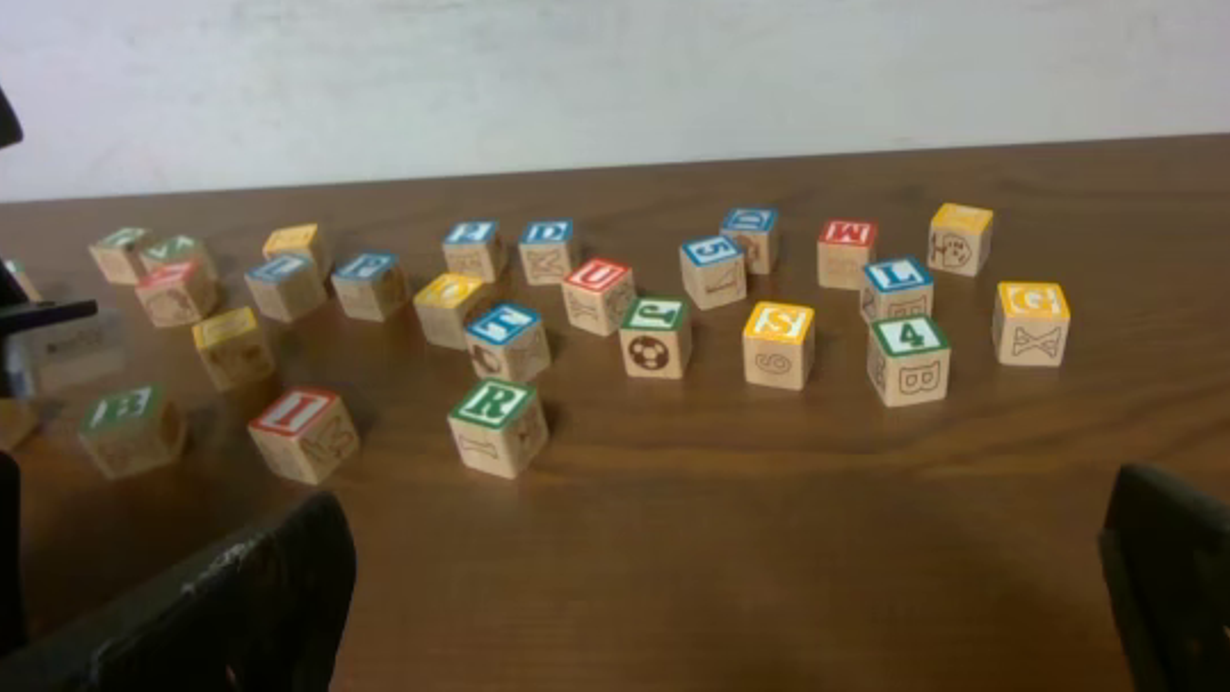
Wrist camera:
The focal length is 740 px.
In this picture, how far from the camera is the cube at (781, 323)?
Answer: I'd estimate 14.3 inches.
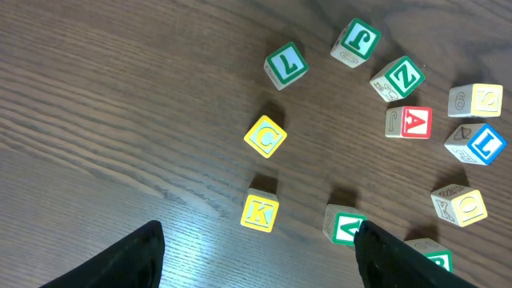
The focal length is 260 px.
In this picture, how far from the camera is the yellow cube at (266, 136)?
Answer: I'd estimate 9.4 inches.
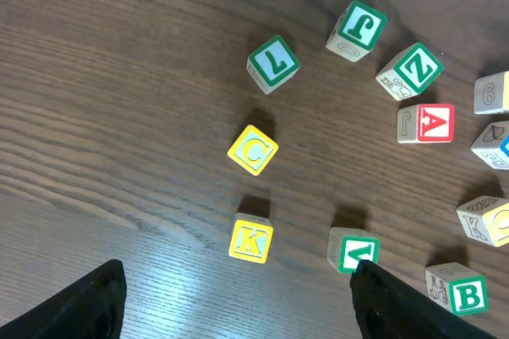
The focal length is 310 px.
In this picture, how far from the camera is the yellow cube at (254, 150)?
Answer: I'd estimate 9.3 inches.
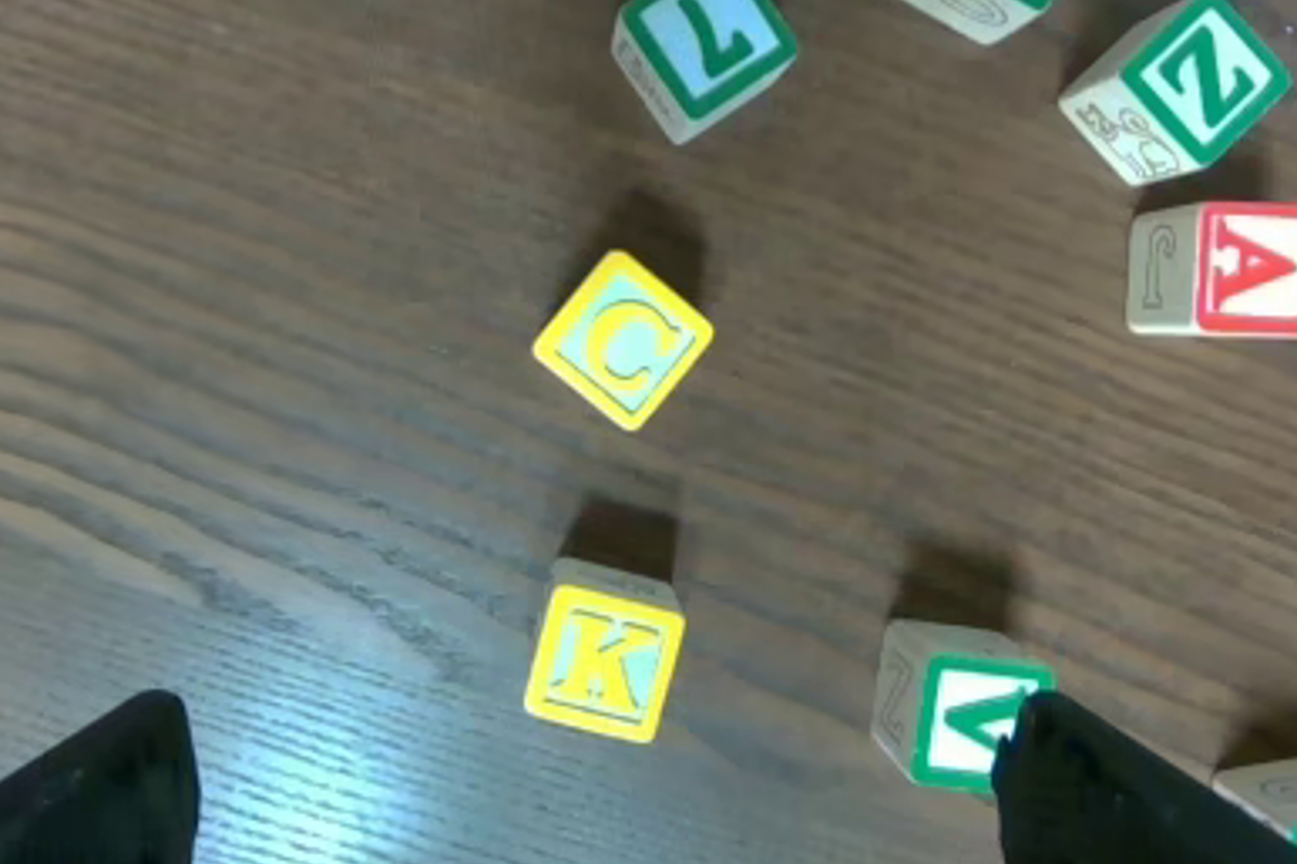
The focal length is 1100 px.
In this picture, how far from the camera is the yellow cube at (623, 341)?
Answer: I'd estimate 9.4 inches.
